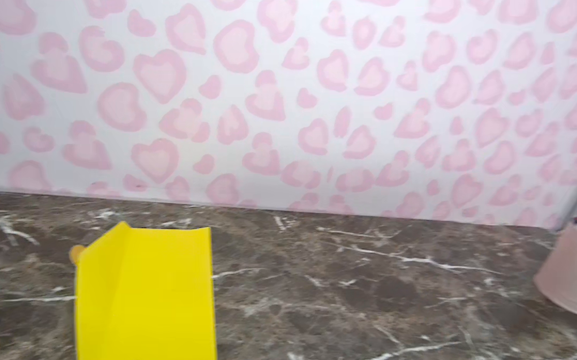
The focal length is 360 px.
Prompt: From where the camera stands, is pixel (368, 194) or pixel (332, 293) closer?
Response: pixel (332, 293)

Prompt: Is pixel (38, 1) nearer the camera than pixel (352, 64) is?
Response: yes

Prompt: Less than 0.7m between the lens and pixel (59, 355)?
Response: yes

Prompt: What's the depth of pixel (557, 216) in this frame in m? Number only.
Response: 0.819

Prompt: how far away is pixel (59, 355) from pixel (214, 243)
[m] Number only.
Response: 0.219

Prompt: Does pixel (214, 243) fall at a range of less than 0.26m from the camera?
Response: no

